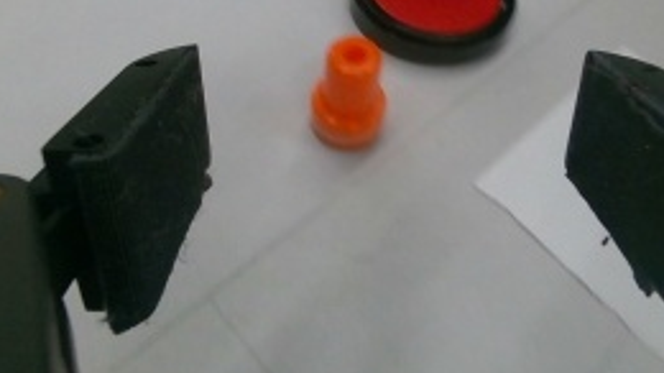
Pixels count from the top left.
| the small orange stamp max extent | 0.038 m. |
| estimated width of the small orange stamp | 0.024 m. |
